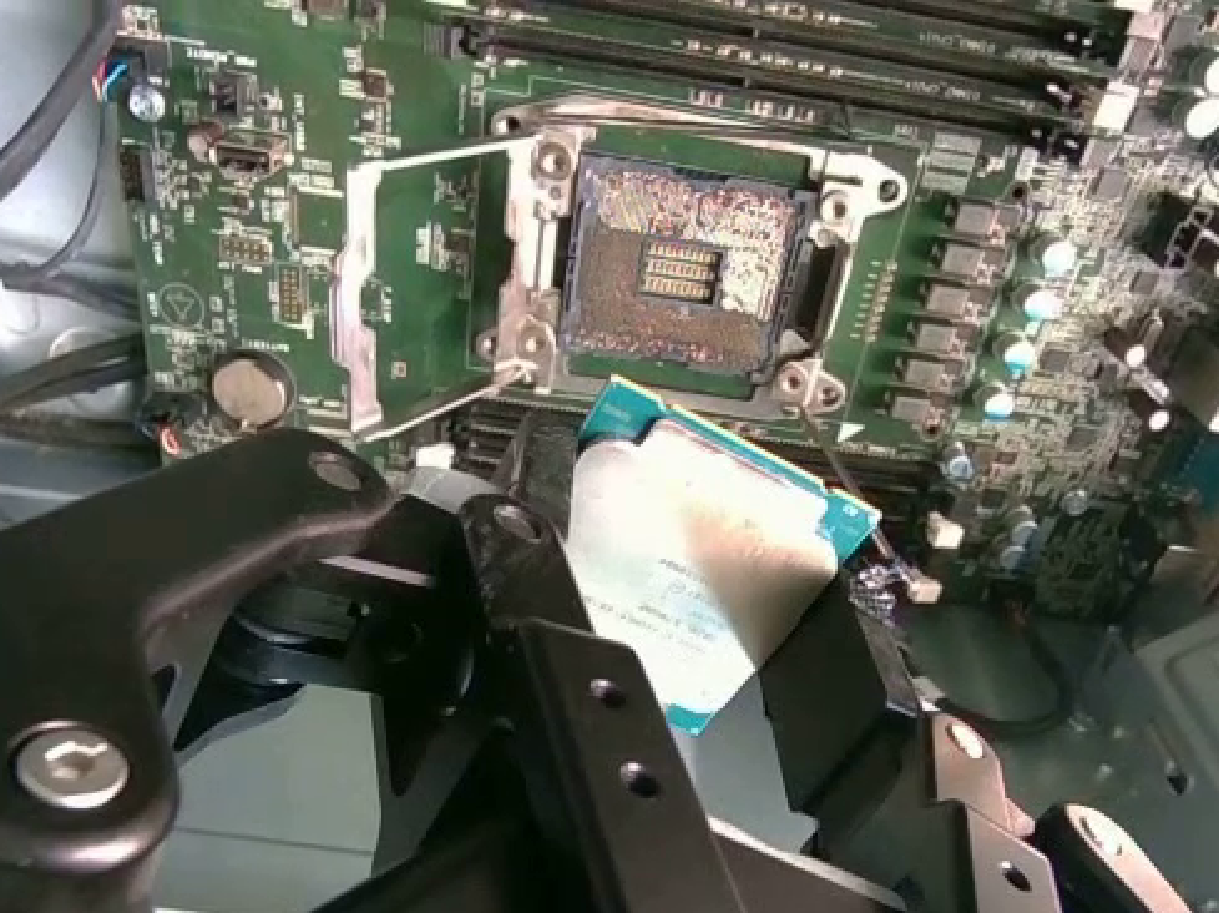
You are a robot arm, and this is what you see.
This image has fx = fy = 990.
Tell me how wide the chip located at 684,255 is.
About 5.7cm, judging by the image.
